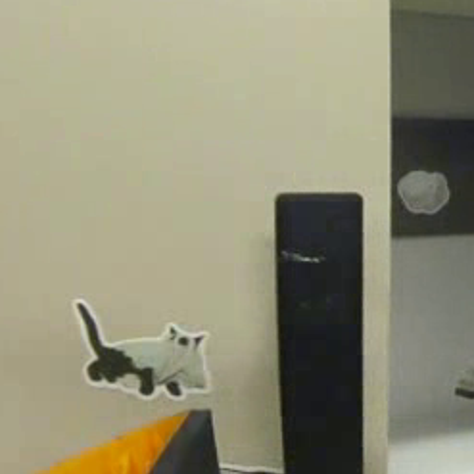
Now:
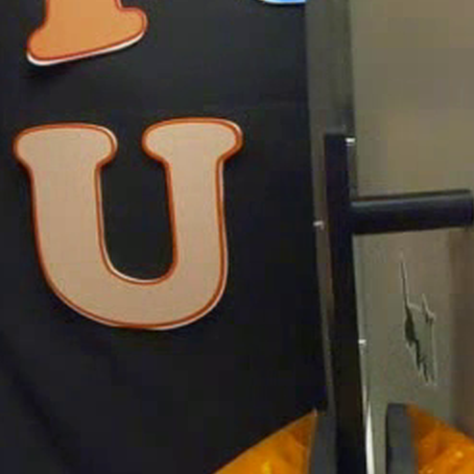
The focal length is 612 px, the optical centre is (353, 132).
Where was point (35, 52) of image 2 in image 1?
out of view
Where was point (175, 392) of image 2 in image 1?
out of view
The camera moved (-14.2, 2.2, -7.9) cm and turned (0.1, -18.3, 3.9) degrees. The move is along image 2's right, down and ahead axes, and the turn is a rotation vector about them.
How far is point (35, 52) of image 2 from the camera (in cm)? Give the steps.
Same point in image 1: out of view, so can't triangulate
Estimated depth ≈ 75.9 cm
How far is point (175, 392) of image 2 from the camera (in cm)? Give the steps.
Same point in image 1: out of view, so can't triangulate
Estimated depth ≈ 74.6 cm
